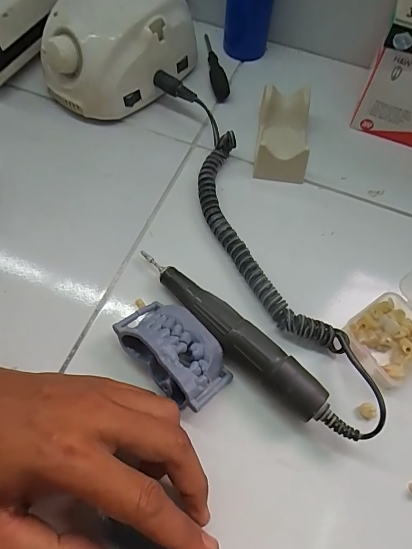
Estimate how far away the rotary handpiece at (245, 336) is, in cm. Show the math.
Opposite edges: (141, 253), (324, 404)
True size ~ 16.9 cm
Size in the image = sqrt((324 - 141)**2 + (404 - 253)**2) = 237 px
Focal length ~ 370 px
Depth = focal length * true size / size in the image = 370 * 16.9 / 237 = 26.4 cm
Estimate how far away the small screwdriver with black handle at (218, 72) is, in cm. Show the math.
Opposite edges: (207, 34), (224, 102)
True size ~ 7.7 cm
Size in the image = sqrt((224 - 207)**2 + (102 - 34)**2) = 70 px
Depth = focal length * true size / size in the image = 370 * 7.7 / 70 = 40.7 cm
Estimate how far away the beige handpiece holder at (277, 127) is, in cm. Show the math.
Opposite edges: (302, 88), (292, 183)
True size ~ 8.9 cm
Size in the image = sqrt((302 - 292)**2 + (183 - 88)**2) = 96 px
Depth = focal length * true size / size in the image = 370 * 8.9 / 96 = 34.3 cm
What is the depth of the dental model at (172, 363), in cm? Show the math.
Opposite edges: (137, 309), (216, 394)
True size ~ 7.9 cm
Size in the image = sqrt((216 - 137)**2 + (394 - 309)**2) = 116 px
Depth = focal length * true size / size in the image = 370 * 7.9 / 116 = 25.2 cm
